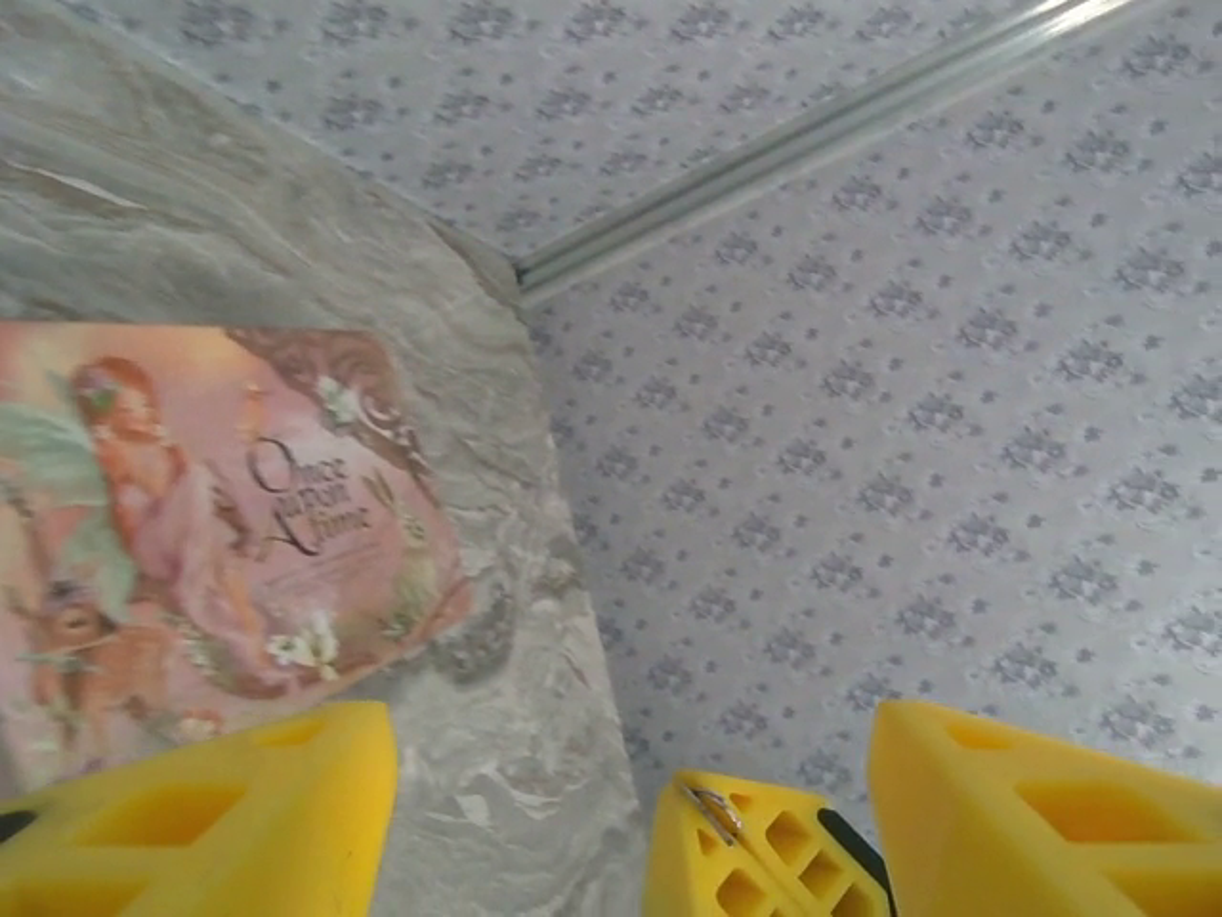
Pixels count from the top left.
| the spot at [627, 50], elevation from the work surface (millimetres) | 235 |
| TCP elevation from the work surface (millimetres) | 320 |
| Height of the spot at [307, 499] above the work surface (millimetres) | 84 |
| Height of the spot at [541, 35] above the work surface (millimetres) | 190 |
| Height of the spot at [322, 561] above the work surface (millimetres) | 84 |
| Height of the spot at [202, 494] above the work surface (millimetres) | 85 |
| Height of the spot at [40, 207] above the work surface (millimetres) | 0 |
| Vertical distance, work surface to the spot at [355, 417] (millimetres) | 86 |
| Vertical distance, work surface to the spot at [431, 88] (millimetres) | 95 |
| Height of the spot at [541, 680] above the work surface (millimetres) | 0 |
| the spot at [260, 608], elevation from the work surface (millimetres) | 84 |
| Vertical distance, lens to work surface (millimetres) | 367 |
